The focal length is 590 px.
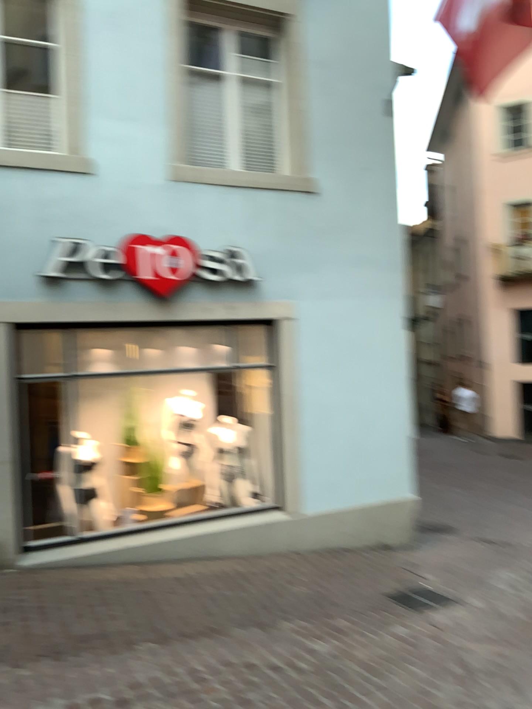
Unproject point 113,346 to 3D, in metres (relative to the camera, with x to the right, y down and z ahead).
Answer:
(-1.27, 0.00, 4.96)

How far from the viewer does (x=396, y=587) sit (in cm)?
482

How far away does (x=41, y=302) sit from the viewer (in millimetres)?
4605

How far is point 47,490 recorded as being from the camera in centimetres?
469

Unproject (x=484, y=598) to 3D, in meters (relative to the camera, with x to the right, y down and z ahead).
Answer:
(1.74, 1.99, 4.68)

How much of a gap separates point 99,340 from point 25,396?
73 centimetres

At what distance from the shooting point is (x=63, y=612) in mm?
3748

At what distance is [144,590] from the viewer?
424 cm

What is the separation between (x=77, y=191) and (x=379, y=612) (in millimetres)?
3971

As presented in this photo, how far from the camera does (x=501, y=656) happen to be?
3.63m

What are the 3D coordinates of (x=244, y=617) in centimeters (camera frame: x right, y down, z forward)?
(-14, 180, 393)

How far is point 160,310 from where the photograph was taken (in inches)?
193

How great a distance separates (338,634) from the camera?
379cm

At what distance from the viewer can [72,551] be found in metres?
4.73
